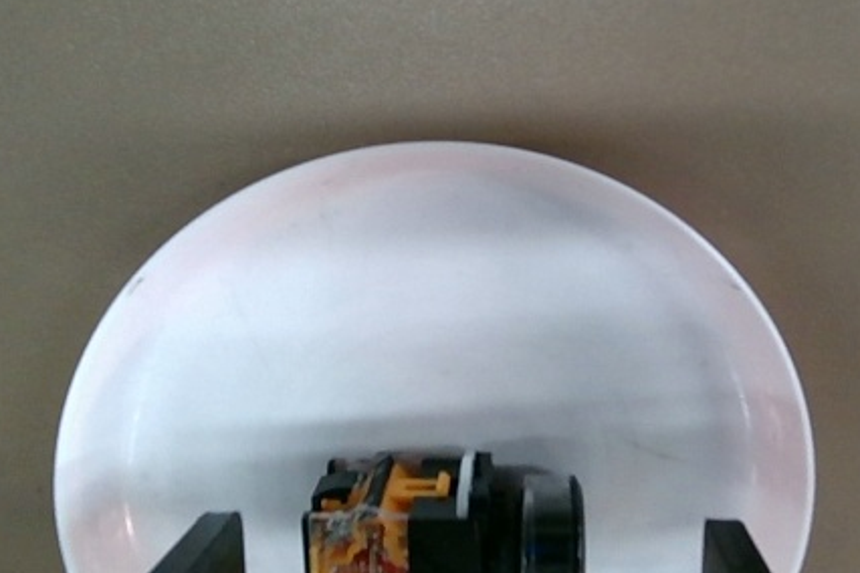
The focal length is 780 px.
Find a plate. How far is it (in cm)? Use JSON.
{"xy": [408, 295], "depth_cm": 19.4}
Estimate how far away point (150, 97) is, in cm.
18.2
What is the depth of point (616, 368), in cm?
20.2
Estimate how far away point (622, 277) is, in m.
0.19
